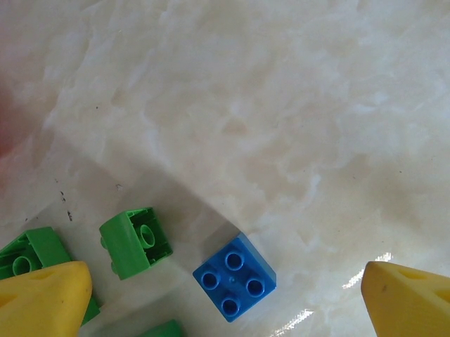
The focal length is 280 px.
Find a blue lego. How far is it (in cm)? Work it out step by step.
Location: (234, 276)
Edge pixels: (215, 252), (256, 303)
Apparent span = √((256 − 215)² + (303 − 252)²) = 65 px
True span ≈ 3.1 cm
Depth = focal length × true span / apparent span = 280 × 3.1 / 65 = 13.4 cm
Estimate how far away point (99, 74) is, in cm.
18.2
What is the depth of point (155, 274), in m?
0.168
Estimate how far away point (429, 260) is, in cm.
14.2
